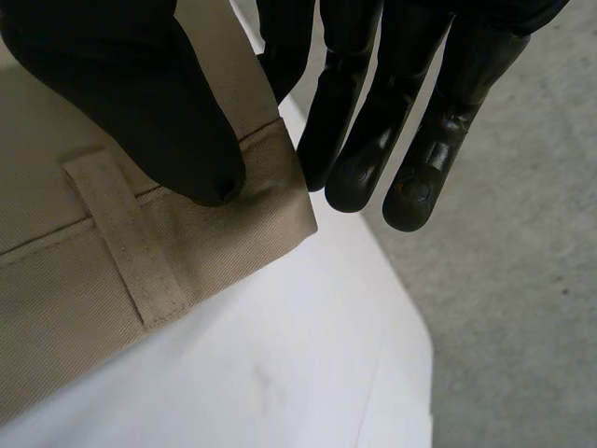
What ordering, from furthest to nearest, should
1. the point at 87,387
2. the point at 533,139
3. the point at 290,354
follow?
the point at 533,139 → the point at 290,354 → the point at 87,387

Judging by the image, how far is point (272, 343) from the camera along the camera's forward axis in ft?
0.924

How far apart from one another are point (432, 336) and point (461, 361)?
65 mm

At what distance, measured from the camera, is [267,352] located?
273 millimetres

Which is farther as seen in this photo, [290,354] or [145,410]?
[290,354]

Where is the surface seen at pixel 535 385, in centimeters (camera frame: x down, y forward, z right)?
(26.6, 58.7, 38.8)

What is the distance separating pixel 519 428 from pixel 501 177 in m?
0.438

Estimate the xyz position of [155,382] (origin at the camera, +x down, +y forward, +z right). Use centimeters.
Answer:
(8.5, 19.4, -7.4)

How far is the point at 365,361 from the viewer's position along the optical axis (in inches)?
15.24

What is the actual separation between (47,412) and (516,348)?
25.11 inches

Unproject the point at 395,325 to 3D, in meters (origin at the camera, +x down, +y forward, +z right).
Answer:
(0.144, 0.506, 0.139)

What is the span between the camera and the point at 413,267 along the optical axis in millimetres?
602

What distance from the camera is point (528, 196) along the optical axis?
51.0 cm

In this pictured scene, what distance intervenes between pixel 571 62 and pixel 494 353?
437mm

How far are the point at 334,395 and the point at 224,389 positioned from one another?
5.02 inches

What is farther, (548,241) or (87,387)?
(548,241)

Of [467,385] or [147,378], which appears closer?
[147,378]

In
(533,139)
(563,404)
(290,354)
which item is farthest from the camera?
(563,404)

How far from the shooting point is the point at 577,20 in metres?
0.435

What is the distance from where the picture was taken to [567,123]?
0.469m

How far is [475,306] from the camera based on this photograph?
0.584 metres

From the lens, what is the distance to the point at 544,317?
55.1 centimetres

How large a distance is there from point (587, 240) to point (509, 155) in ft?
0.517
